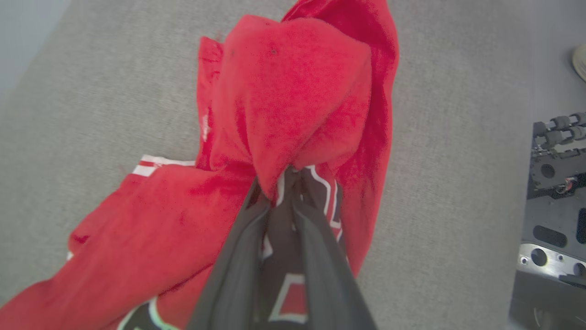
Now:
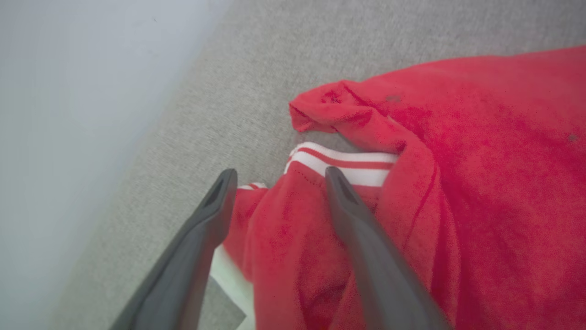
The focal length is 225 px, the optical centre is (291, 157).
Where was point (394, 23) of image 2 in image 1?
[159, 20]
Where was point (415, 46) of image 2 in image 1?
[167, 36]
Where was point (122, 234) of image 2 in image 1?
out of view
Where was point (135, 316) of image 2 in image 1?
on the gripper
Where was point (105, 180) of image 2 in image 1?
out of view
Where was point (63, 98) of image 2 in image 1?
out of view
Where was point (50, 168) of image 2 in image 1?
out of view
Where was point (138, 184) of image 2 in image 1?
out of view
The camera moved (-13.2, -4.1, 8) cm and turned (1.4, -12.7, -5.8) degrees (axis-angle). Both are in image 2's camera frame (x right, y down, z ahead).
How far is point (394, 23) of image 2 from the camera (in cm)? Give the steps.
In image 1: (159, 20)
Lens distortion: small
Corrected for the turn = (159, 20) rotated by (-1.4, 12.7, 5.8) degrees = (233, 30)
Disparity in x = 233 - 394 = -161 px
Pixels from centre = 233 - 291 = -58 px
Depth = (focal length * move right - pixels from centre * move ahead) / disparity = (225 * (-13.2) - (-58) * 8) / (-161) = (-2970 - (-464)) / (-161) = -2506 / (-161) = 15.6 cm
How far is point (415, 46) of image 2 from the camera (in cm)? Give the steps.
In image 1: (167, 36)
Lens distortion: small
Corrected for the turn = (167, 36) rotated by (-1.4, 12.7, 5.8) degrees = (238, 44)
Disparity in x = 238 - 415 = -177 px
Pixels from centre = 238 - 291 = -53 px
Depth = (focal length * move right - pixels from centre * move ahead) / disparity = (225 * (-13.2) - (-53) * 8) / (-177) = (-2970 - (-424)) / (-177) = -2546 / (-177) = 14.4 cm
